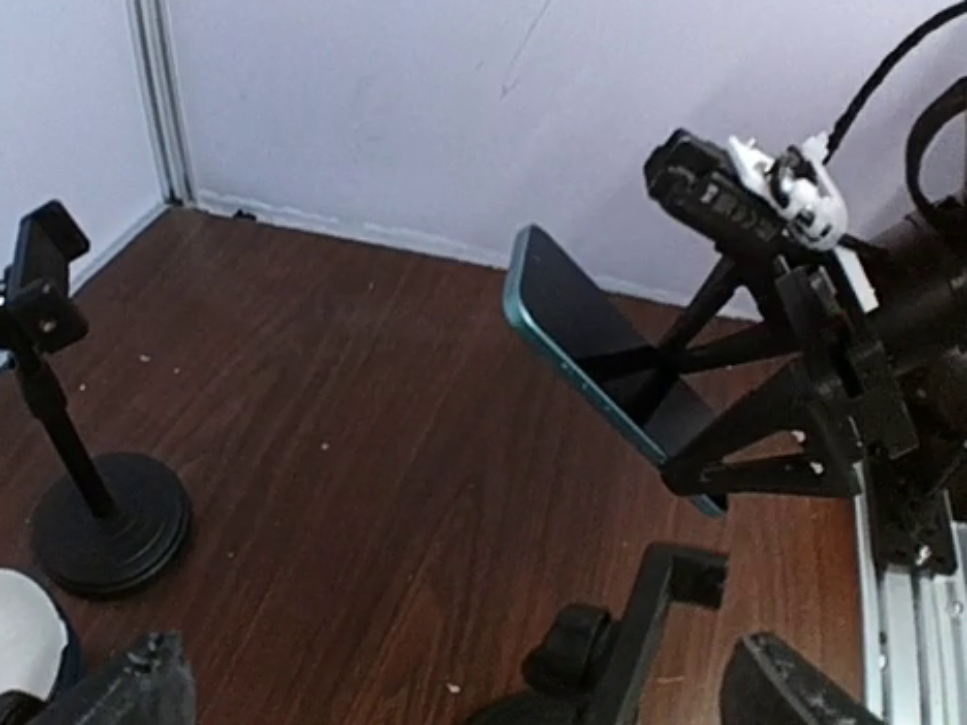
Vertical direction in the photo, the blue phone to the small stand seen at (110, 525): down.
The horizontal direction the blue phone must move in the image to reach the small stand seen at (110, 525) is left.
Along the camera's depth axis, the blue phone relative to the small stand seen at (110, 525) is closer.
